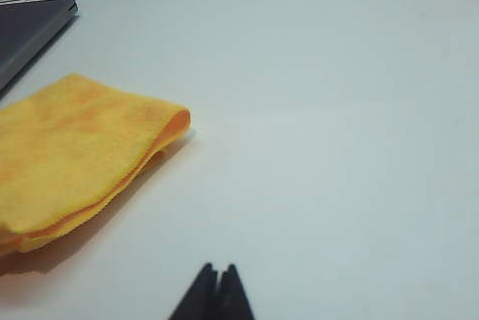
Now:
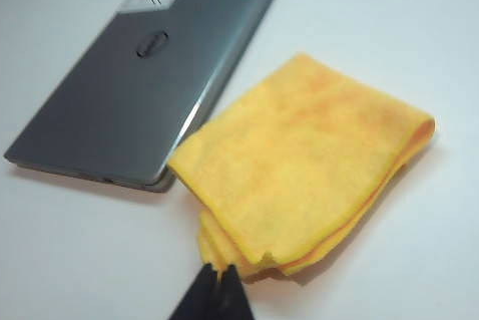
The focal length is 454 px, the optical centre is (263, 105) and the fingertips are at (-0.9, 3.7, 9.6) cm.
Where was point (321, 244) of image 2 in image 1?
[67, 219]
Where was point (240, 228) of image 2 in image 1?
out of view
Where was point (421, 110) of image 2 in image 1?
[180, 105]
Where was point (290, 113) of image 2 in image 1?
[54, 121]
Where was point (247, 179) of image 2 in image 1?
out of view
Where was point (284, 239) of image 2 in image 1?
[25, 218]
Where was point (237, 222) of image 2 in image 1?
out of view
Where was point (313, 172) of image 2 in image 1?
[70, 165]
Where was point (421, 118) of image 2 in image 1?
[178, 109]
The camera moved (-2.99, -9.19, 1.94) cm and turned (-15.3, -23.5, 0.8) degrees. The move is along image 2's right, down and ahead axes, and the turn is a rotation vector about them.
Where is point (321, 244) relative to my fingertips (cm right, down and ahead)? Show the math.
In image 1: (67, 219)
Lens distortion: small
With the camera's turn undone = (67, 219) rotated by (15.3, 23.5, -0.8) degrees = (268, 91)
Parallax in y = 91 − 244 = -153 px
Pixels from centre = 91 − 105 = -14 px
Depth = (focal length × move down − pixels from centre × move ahead) ÷ parallax = (454 × (-9.19) − (-14) × 1.94) ÷ (-153) = (-4172.26 − (-27.16)) ÷ (-153) = -4145.1 ÷ (-153) = 27.1 cm
Right of the camera = (x − centre x) × depth ÷ focal length = (321 − 263) × 27.1 ÷ 454 = 3.5 cm
Down from the camera = (y − centre y) × depth ÷ focal length = (244 − 105) × 27.1 ÷ 454 = 8.3 cm
From the fingertips = (right, down, depth) − fingertips = (3.5, 8.3, 27.1) − (-0.9, 3.7, 9.6) = (4.4, 4.6, 17.5) cm
Between the fingers? no
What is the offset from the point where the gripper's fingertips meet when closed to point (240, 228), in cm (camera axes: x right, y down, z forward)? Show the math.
In image 1: out of view, so can't triangulate
Estimated depth ≈ 28.9 cm
Right of the camera = (x − centre x) × depth ÷ focal length = (240 − 263) × 28.9 ÷ 454 = -1.5 cm
Down from the camera = (y − centre y) × depth ÷ focal length = (228 − 105) × 28.9 ÷ 454 = 7.8 cm
From the fingertips = (right, down, depth) − fingertips = (-1.5, 7.8, 28.9) − (-0.9, 3.7, 9.6) = (-0.6, 4.1, 19.3) cm
Between the fingers? no
